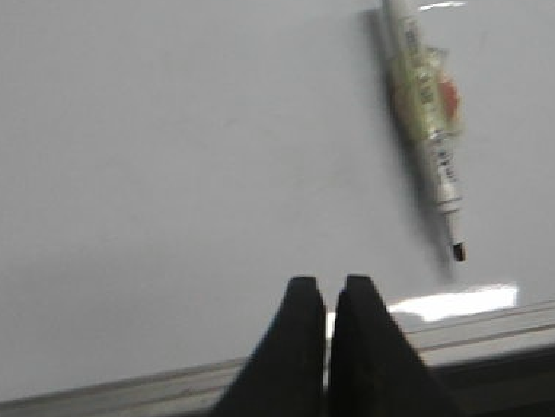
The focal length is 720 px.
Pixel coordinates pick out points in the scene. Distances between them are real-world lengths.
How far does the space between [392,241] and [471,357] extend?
5.9 cm

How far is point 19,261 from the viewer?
0.315m

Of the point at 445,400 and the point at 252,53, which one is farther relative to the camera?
the point at 252,53

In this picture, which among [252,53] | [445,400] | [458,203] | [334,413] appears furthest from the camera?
[252,53]

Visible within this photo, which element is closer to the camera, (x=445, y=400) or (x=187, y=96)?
(x=445, y=400)

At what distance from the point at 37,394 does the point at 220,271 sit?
85 mm

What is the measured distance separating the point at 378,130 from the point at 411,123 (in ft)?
0.071

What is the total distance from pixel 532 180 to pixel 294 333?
0.261m

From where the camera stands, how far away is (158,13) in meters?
0.331

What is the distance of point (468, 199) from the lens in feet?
1.065

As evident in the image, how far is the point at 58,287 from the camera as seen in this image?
0.314 metres

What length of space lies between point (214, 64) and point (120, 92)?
4.4 cm

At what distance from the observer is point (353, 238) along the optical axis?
0.320 metres

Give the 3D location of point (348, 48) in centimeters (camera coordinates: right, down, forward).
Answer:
(3.4, -7.5, 33.2)

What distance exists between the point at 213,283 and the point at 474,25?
172 millimetres

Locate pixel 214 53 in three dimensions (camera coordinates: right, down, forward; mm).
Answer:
(-29, -72, 329)

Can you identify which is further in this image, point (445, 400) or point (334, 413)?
point (334, 413)

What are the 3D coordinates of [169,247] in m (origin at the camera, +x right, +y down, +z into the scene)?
(-0.046, 0.016, 0.317)

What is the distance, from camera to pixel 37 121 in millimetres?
322

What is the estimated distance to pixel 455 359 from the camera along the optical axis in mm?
312

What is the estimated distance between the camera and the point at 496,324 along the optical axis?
31.7 cm

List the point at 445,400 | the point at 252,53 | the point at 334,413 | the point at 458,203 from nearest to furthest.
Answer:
the point at 445,400 < the point at 334,413 < the point at 458,203 < the point at 252,53

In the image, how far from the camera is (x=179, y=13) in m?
0.331
